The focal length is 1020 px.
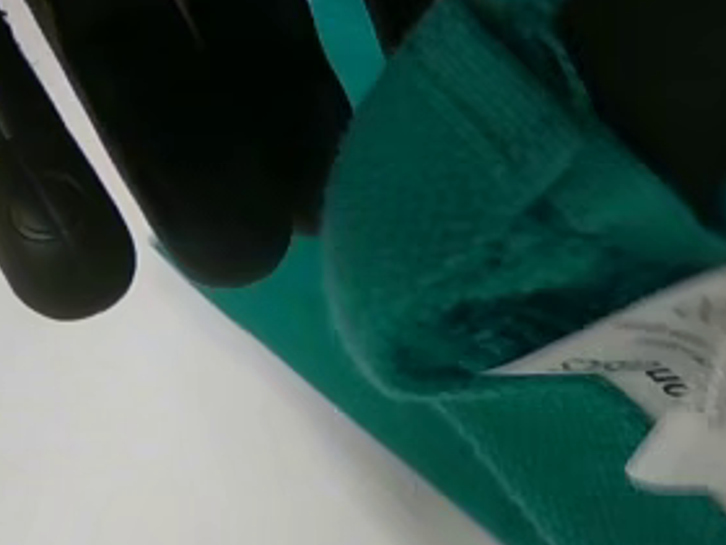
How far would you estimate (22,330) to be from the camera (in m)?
0.387

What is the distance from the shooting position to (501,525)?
20.4cm

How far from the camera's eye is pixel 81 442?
12.83 inches

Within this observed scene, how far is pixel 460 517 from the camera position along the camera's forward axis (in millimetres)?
212

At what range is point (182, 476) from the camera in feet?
0.926

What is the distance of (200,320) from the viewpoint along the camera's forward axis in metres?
0.305

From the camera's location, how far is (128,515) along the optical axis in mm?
293
